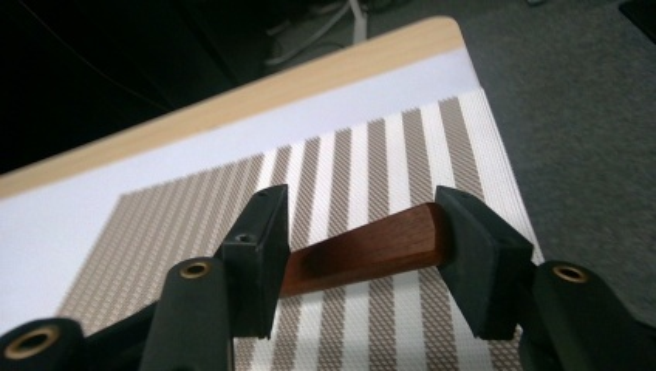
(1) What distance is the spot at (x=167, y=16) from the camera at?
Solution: Depth: 125 cm.
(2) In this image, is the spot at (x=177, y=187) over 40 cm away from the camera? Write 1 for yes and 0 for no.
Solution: 0
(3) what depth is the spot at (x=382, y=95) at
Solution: The depth is 23 cm.
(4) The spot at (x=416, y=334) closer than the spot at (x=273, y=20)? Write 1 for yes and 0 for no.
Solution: 1
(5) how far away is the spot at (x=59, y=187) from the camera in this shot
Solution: The depth is 37 cm.
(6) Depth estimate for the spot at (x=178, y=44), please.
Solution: Around 132 cm.
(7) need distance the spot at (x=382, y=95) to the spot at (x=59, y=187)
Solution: Estimated: 37 cm.
